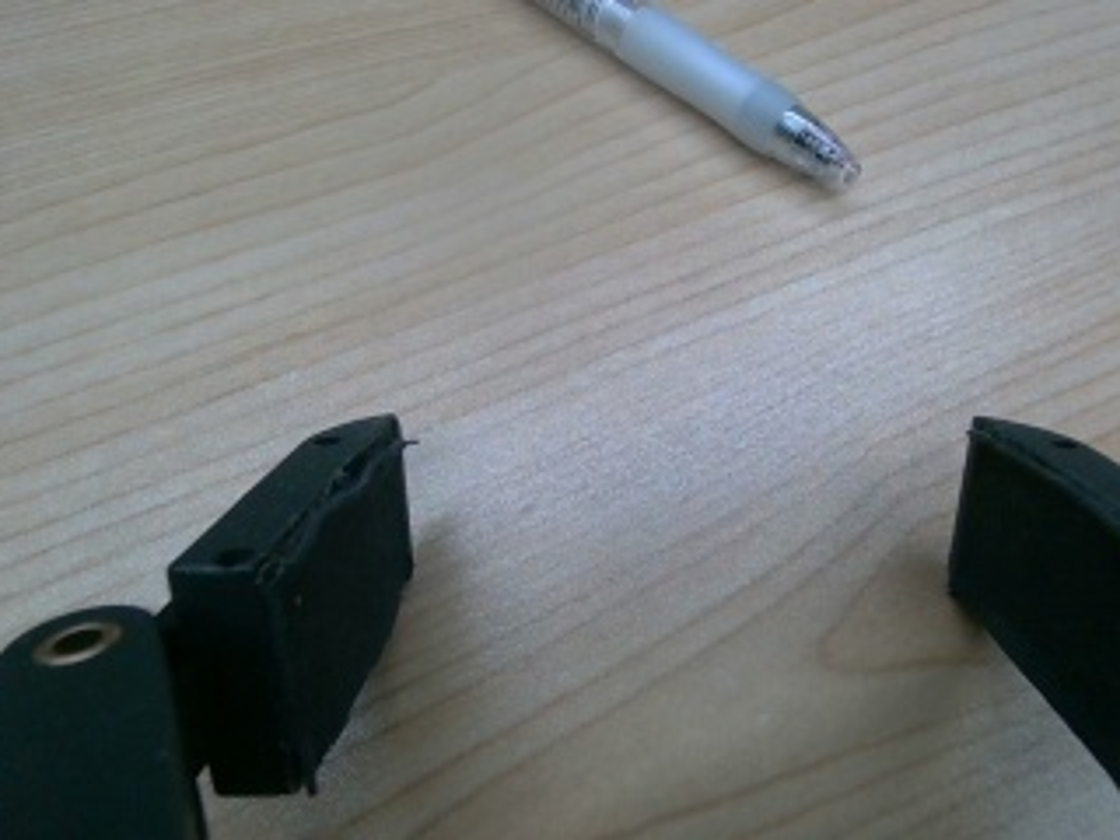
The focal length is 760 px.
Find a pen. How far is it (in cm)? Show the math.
Position in the image: (663, 50)
Endpoints: (690, 98), (723, 49)
Span in the image = √((723 - 690)² + (98 - 49)²) = 59 px
Actual span ≈ 1.1 cm
Depth = focal length · actual span / span in the image = 760 · 1.1 / 59 = 14.2 cm
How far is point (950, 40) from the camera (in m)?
0.160
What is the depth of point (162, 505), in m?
0.110
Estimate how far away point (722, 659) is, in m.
0.099
